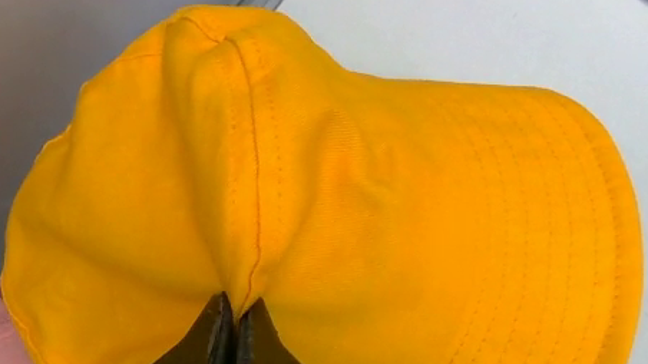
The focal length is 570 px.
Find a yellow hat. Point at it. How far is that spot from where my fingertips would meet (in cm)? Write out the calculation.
Where the fingertips would meet: pixel (243, 305), depth ≈ 14.9 cm
Yellow hat: pixel (380, 176), depth ≈ 16.6 cm
Ahead = object depth − fingertip depth = 16.6 − 14.9 = 1.7 cm
Right of the fingertips ≈ 4.0 cm
Down from the fingertips ≈ -3.6 cm
Straight-line distance = √(ahead² + right² + down²) = √(1.7² + 4.0² + (-3.6)²) = 5.6 cm
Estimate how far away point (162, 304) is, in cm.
16.1
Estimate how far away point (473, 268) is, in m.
0.179
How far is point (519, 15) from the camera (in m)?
0.468
